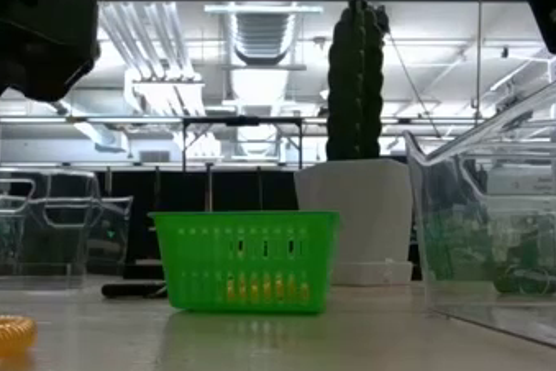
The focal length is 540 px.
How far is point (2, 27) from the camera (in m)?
0.209
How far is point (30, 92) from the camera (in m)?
0.248
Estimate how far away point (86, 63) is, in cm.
23.1
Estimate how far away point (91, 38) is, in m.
0.226
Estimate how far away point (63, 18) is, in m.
0.218
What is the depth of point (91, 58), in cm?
22.5
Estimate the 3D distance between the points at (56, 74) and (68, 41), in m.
0.028
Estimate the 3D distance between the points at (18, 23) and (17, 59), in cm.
4.2
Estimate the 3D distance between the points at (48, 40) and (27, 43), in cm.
0.9
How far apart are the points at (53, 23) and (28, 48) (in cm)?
1.8
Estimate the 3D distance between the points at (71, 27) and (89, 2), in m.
0.018
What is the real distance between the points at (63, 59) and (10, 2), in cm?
3.3
